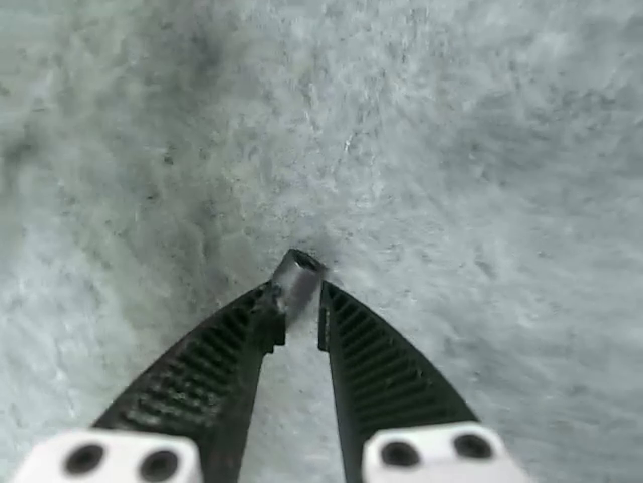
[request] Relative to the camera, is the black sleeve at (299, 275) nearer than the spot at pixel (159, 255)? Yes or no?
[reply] yes
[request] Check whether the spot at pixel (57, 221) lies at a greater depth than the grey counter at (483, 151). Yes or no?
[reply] yes
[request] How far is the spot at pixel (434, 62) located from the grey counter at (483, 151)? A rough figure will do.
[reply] 4cm
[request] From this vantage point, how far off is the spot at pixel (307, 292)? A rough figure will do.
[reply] 19cm
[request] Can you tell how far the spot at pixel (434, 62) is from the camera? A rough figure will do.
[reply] 17cm
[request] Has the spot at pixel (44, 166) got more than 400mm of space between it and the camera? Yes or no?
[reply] no
